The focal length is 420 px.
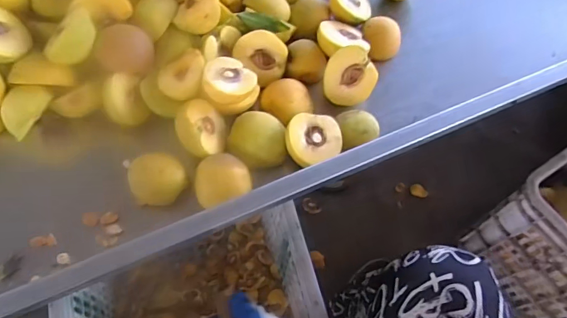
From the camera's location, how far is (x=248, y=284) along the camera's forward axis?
77.9 centimetres

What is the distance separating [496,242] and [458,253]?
0.429 metres

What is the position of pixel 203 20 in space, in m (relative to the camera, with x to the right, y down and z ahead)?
(-0.096, -0.161, 0.516)

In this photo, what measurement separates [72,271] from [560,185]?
1042 mm

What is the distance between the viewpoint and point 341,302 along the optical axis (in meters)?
0.644

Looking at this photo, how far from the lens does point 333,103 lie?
552 mm

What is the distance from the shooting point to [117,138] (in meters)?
0.545

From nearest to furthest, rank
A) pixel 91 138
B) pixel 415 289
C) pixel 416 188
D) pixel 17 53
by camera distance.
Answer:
pixel 415 289 → pixel 17 53 → pixel 91 138 → pixel 416 188

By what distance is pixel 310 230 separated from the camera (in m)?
0.888

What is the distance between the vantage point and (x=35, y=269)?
432mm

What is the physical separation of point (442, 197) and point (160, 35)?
2.385 ft

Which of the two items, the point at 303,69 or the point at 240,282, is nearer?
the point at 303,69

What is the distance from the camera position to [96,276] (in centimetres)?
38.7

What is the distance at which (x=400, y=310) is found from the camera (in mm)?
415

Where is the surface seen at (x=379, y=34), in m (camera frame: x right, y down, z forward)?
(0.129, -0.167, 0.603)

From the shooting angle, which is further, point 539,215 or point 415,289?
point 539,215

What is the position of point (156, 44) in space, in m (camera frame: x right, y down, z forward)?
(-0.158, -0.140, 0.535)

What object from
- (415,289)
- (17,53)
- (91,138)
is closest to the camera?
(415,289)

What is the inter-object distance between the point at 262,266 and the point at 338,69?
43.4 centimetres

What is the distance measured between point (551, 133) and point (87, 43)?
3.183ft

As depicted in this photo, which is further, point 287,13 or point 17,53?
point 287,13

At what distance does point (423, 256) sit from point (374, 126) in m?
0.165

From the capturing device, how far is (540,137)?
3.322ft
